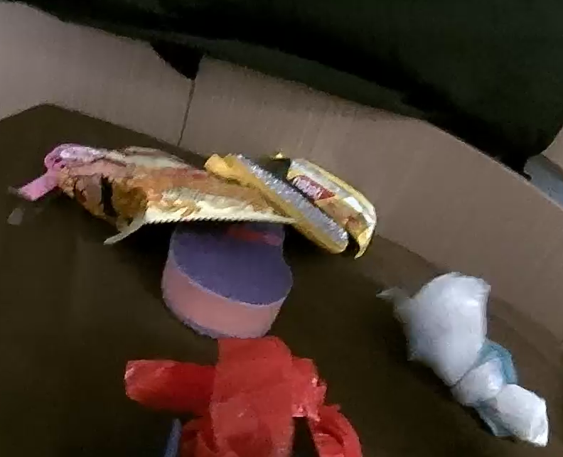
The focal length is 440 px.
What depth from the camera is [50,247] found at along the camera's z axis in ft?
0.76

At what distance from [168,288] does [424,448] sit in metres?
0.16

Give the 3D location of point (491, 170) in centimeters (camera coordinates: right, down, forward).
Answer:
(17.9, -5.5, 34.3)

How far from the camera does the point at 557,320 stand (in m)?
0.38

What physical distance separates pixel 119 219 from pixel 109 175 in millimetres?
28

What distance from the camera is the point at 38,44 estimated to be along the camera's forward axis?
1.270ft

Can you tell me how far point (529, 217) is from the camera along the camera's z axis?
0.35 metres

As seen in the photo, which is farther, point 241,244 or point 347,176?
point 347,176

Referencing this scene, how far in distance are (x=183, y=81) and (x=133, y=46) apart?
0.202 ft

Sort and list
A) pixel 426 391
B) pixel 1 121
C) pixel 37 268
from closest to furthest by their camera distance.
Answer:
pixel 37 268
pixel 426 391
pixel 1 121

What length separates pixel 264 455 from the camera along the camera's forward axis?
3.77 inches

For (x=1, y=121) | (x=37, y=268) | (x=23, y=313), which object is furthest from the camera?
(x=1, y=121)

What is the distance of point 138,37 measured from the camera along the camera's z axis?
0.34 meters

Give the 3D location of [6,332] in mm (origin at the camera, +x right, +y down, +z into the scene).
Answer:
(-130, 45, 173)

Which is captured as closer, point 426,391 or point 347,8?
point 426,391

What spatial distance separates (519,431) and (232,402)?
215mm

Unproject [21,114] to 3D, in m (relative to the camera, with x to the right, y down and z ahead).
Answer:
(-0.244, -0.122, 0.362)

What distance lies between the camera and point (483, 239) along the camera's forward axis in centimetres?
37.0

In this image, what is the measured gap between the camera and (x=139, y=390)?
134 millimetres

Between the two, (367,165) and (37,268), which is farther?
(367,165)

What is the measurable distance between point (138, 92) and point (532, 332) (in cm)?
43.9

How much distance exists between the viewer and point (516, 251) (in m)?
0.36

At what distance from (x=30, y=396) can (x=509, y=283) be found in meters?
0.40
